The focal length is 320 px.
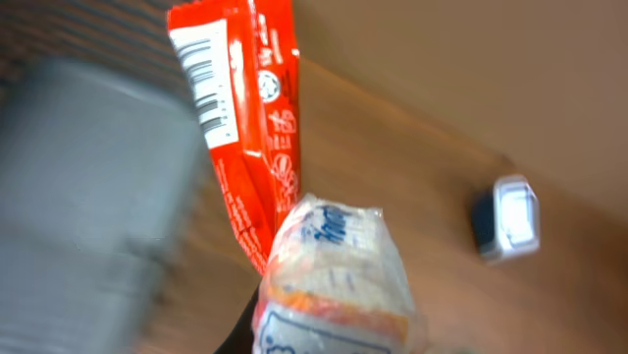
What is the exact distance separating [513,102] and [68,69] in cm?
66.8

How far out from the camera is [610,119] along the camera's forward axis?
0.50 metres

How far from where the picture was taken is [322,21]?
0.51 m

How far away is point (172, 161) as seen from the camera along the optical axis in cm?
41.5

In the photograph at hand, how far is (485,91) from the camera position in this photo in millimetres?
533

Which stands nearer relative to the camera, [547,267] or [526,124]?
[526,124]

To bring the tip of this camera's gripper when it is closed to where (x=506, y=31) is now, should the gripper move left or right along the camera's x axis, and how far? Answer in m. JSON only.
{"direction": "right", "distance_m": 0.262}

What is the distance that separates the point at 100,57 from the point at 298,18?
0.973ft

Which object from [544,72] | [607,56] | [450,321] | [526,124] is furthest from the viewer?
[526,124]

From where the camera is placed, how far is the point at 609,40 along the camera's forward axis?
0.40 meters

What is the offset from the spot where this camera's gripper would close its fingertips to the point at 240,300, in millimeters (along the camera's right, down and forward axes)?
(-98, 130, 329)

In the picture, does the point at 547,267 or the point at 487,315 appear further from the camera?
the point at 547,267

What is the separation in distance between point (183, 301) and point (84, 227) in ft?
0.47

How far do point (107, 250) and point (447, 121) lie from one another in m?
0.60

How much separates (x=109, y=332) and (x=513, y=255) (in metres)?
0.66

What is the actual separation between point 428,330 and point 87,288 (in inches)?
18.46

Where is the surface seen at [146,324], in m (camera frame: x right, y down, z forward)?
(-0.203, 0.177, 0.381)

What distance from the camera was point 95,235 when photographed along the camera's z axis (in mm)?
364

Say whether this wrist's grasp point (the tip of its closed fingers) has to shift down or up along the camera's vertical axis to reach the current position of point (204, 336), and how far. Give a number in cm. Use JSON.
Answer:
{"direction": "down", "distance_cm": 16.5}

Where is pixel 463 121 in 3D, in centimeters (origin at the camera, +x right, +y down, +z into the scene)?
(28.6, -10.9, 61.2)

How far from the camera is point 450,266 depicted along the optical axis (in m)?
0.55

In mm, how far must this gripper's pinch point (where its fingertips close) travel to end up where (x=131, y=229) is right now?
361

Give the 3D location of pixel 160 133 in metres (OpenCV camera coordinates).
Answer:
(-0.206, -0.059, 0.422)

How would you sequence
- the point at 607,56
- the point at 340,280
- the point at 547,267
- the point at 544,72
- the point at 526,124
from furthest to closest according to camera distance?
the point at 547,267
the point at 526,124
the point at 544,72
the point at 607,56
the point at 340,280

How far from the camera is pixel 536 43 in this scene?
43.1 centimetres

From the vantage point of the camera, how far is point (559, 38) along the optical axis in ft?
1.36

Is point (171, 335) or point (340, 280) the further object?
point (171, 335)
